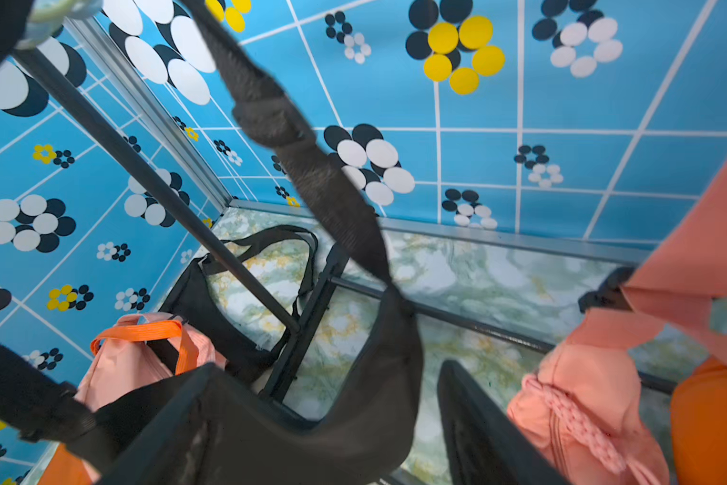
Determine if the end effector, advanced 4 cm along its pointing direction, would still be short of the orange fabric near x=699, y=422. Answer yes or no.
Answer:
yes
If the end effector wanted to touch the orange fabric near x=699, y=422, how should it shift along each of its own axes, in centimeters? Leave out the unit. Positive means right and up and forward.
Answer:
[26.7, -14.8, 7.5]
